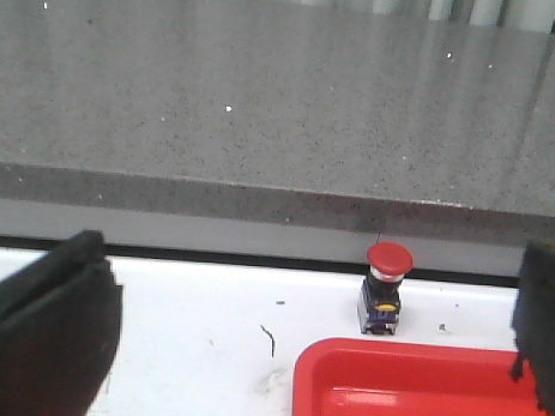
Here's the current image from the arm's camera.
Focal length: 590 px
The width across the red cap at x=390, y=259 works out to 3.8cm.
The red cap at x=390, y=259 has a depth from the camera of 49.3cm.
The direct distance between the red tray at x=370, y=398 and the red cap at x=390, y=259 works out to 10.8cm.
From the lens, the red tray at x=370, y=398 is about 45.6cm away.
